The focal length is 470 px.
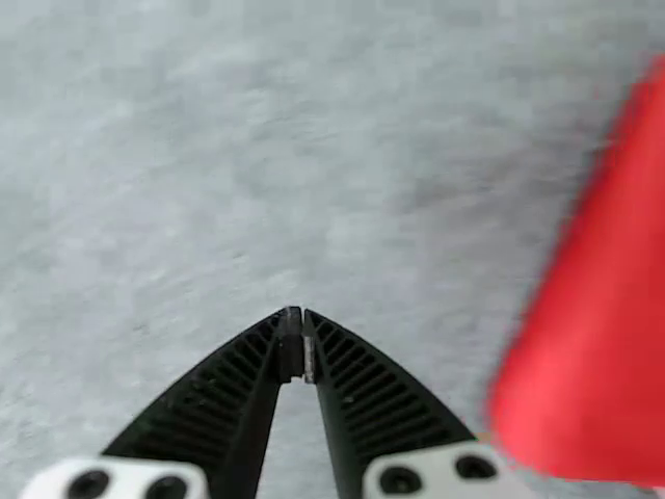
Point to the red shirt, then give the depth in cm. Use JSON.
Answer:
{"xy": [592, 343], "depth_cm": 17.9}

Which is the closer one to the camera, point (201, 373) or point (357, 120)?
point (201, 373)

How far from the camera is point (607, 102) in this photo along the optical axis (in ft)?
0.54

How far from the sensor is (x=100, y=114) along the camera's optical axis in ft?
0.57

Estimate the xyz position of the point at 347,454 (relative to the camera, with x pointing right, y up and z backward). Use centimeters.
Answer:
(0.5, -3.6, -8.3)

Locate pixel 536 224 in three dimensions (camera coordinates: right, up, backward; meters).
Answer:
(0.082, 0.008, -0.179)

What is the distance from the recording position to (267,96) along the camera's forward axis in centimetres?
16.9

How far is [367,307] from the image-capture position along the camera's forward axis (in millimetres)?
195

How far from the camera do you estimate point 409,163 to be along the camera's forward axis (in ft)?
0.57

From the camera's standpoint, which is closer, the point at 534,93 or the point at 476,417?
the point at 534,93

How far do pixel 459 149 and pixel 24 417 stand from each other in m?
0.23

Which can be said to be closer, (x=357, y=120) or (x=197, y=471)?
(x=197, y=471)

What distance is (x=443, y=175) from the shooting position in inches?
6.90

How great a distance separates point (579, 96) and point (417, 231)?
72mm

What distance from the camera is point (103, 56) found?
16.8 cm

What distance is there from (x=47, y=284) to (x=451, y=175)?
169 mm

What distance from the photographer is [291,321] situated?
12.8cm

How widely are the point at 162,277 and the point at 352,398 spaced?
0.12 metres
